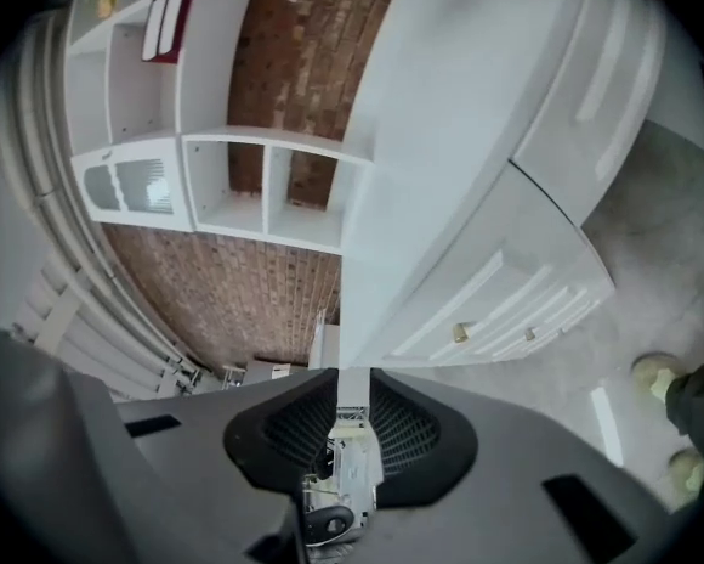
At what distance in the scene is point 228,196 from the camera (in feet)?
2.072

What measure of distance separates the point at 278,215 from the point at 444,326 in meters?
0.612

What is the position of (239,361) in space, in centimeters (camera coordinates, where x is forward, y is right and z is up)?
(232.8, -163.5, -115.8)

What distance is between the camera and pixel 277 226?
570mm

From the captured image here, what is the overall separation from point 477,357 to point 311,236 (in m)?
0.603

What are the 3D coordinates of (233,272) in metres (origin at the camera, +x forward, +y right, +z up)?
(1.071, -0.763, 0.058)

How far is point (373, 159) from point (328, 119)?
0.343 m

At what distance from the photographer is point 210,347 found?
6.575 feet

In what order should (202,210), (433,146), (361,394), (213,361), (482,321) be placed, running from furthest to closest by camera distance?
(213,361) → (361,394) → (202,210) → (482,321) → (433,146)

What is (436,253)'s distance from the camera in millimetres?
148

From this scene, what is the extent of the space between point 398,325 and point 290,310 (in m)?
1.282

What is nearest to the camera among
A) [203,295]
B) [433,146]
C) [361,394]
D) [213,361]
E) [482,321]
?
[433,146]

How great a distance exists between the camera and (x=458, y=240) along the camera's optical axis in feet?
0.447

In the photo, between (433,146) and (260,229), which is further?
(260,229)

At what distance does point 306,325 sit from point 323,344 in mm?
585

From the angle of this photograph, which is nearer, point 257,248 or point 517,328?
point 517,328

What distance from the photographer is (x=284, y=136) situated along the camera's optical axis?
402 millimetres

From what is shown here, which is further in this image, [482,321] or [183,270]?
[183,270]

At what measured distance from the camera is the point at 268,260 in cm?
101.2

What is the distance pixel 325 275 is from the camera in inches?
43.82

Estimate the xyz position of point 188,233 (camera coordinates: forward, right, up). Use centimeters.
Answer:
(83.3, -93.1, 27.2)

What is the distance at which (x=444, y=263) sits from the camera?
154 millimetres

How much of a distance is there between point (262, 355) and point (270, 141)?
7.716 feet
